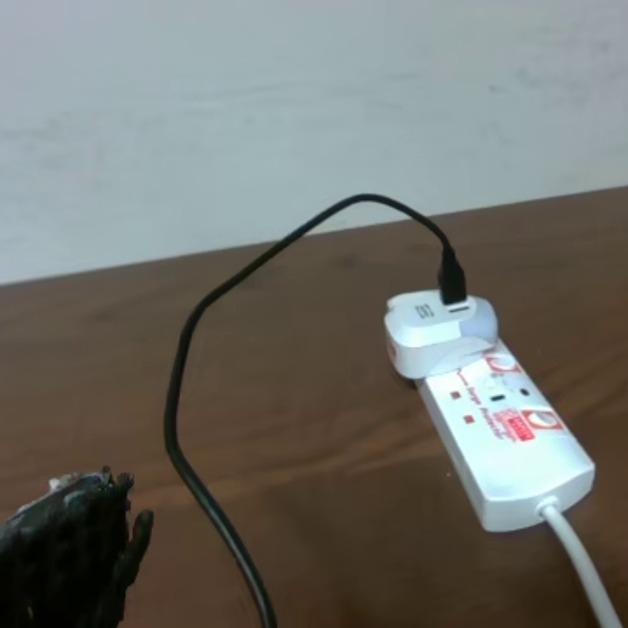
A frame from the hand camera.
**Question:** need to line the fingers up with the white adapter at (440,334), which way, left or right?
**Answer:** right

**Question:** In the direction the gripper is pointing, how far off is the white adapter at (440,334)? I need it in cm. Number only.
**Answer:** 23.4

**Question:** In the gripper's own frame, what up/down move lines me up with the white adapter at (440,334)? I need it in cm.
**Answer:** 8.3 down

